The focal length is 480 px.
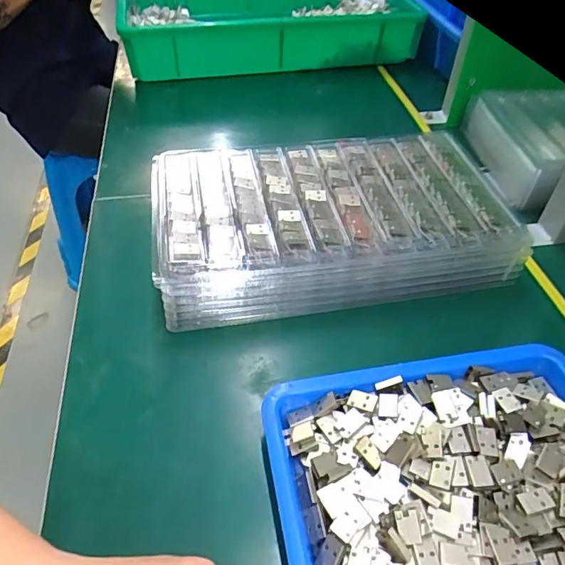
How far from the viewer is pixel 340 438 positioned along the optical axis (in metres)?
0.30

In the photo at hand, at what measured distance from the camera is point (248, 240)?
1.207 ft

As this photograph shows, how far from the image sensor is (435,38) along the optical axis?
0.67 meters

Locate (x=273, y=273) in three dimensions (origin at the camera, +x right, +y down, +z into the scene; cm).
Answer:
(-0.7, -0.7, 35.2)

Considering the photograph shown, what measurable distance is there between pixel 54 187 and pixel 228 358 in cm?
108.7

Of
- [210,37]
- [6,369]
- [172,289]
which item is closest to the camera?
[172,289]

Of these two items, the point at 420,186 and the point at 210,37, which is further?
the point at 210,37

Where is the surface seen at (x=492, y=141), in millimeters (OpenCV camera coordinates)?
(252, -169, 573)

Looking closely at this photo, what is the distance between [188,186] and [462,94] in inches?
14.14

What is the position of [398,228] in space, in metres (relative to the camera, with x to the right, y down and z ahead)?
(0.093, -0.044, 0.382)

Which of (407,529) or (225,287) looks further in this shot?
(225,287)

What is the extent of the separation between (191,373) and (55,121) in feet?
3.06

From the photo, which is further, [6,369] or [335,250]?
[6,369]

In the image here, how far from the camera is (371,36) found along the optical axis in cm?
67.3

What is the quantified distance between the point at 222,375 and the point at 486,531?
0.19 m

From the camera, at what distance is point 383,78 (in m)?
0.62

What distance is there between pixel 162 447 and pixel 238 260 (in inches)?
5.39

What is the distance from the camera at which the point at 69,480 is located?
29.1 centimetres

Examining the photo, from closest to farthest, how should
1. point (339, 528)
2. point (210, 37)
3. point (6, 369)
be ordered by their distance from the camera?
point (339, 528), point (210, 37), point (6, 369)

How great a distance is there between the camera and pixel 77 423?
0.31 m

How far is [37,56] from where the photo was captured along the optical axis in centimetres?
99.9

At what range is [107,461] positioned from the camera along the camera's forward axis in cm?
29.9

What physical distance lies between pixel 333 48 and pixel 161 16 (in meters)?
0.34
